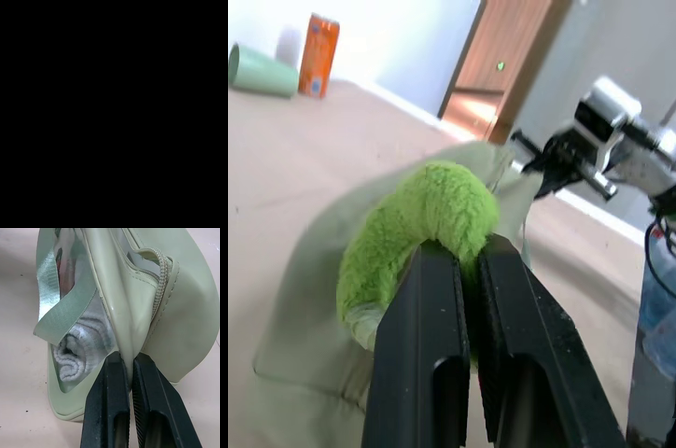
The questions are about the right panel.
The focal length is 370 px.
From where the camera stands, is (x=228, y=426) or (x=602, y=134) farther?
(x=602, y=134)

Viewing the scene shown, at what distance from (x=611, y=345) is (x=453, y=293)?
385 millimetres

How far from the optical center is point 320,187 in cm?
41.9

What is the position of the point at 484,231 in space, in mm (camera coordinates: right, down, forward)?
(7, 2, 81)

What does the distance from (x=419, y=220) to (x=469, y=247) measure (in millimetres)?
20

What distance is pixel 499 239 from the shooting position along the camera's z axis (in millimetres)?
84

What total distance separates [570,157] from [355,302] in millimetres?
298

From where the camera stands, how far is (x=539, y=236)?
55.8 centimetres

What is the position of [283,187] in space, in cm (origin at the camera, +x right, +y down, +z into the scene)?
(-18.4, -4.1, 39.0)

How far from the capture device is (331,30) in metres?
0.646

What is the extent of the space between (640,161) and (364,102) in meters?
0.598

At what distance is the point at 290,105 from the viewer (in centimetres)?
60.5

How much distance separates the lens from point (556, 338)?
62mm

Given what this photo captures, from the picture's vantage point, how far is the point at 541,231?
57.4 cm

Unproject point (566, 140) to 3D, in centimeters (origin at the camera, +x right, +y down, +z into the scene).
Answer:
(10.9, -8.0, 35.5)

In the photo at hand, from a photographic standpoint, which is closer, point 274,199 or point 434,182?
point 434,182

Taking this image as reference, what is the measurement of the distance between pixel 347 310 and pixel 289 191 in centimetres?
32.0

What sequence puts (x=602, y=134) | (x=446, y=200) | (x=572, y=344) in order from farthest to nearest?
(x=602, y=134) > (x=446, y=200) > (x=572, y=344)

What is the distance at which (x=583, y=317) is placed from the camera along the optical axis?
1.374 feet

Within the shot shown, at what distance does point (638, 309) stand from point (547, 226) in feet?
0.595

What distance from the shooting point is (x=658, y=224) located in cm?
43.2

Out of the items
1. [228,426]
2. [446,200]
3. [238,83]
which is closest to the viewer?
[446,200]

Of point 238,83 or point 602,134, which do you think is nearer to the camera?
point 602,134
